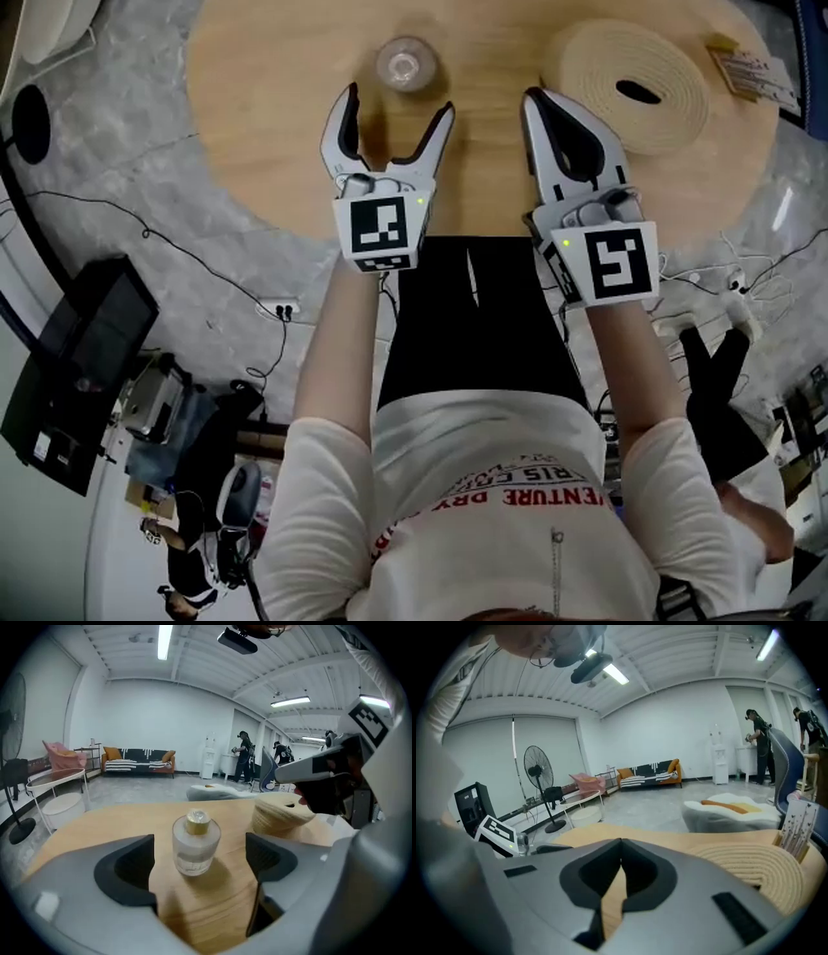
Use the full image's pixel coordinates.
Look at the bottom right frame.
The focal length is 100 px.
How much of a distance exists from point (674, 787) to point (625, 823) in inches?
64.85

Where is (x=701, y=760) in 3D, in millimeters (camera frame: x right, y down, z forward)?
(2073, -796, 2155)

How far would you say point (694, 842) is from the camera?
242 millimetres

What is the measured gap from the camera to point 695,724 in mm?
1929

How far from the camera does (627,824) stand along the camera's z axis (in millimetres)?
1244

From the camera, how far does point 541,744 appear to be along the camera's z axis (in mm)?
1818

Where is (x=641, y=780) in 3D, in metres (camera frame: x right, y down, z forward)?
(0.456, -0.245, 2.445)

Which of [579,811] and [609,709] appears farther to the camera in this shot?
[609,709]

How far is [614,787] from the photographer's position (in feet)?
10.167

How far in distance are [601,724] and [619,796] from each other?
2811 mm

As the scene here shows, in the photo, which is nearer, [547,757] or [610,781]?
[547,757]

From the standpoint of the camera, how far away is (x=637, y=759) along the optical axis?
3057 millimetres

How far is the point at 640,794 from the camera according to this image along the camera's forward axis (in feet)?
7.633

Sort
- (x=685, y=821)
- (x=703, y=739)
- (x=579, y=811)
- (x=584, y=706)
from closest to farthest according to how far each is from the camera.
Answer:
(x=685, y=821)
(x=579, y=811)
(x=703, y=739)
(x=584, y=706)

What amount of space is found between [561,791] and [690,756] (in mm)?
3426

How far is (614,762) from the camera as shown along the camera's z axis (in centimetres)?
346.6

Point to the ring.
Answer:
[757, 873]

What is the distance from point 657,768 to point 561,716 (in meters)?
3.195
